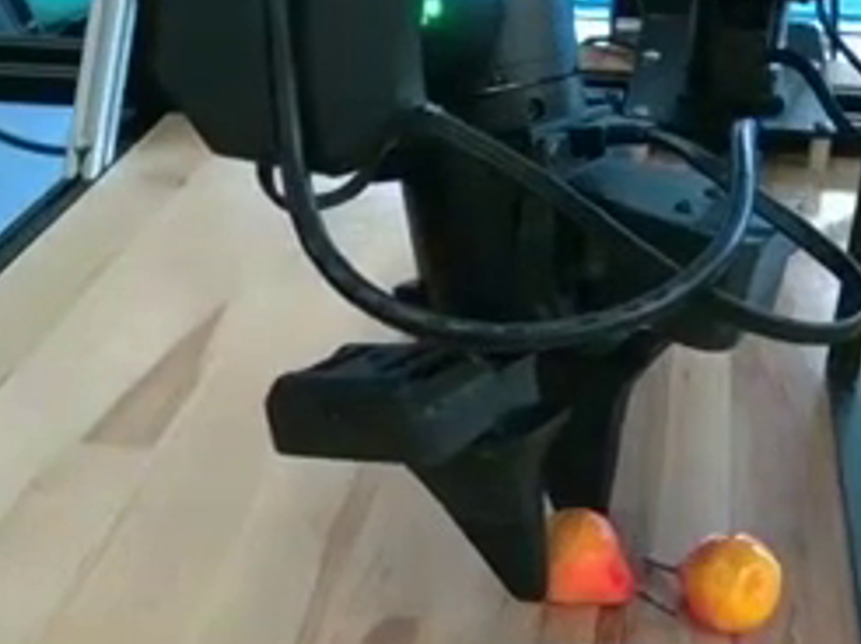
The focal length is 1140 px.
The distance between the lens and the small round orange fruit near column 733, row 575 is 36 cm.
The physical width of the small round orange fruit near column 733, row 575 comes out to 3 cm.
